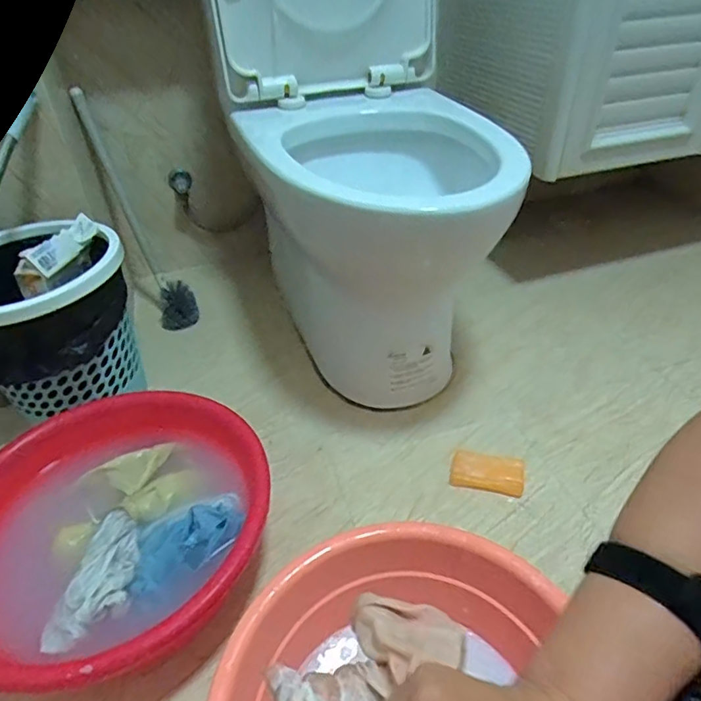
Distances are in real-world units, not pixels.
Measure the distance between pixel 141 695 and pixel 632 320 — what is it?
40.14 inches

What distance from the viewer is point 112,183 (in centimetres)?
106.1

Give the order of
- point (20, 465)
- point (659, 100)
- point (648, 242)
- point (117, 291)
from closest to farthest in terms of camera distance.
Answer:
point (20, 465) → point (117, 291) → point (659, 100) → point (648, 242)

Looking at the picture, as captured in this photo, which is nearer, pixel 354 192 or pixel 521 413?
pixel 521 413

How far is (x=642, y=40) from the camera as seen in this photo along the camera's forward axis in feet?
2.727

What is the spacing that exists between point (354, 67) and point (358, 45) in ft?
0.113

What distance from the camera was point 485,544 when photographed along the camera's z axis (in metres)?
0.538

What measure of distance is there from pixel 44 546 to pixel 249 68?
0.733 metres

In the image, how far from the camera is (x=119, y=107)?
1046 mm

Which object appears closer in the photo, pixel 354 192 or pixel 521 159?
pixel 521 159

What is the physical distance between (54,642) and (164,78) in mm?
962

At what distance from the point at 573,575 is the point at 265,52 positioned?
86.6 centimetres

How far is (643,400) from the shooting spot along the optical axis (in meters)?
0.874

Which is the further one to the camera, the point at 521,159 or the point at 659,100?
the point at 659,100

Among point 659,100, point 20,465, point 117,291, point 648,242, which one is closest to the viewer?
point 20,465

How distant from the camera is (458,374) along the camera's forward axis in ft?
3.011

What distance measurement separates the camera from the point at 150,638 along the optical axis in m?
0.478

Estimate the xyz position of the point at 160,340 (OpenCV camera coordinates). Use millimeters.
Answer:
(-375, -20, 1024)

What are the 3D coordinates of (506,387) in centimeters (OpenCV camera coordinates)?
(26.8, 6.4, 89.1)

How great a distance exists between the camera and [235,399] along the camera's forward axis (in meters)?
0.907

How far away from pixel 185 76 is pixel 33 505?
2.671ft

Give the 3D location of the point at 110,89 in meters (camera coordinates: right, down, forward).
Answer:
(-0.473, -0.513, 1.022)

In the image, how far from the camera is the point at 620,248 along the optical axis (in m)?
1.330
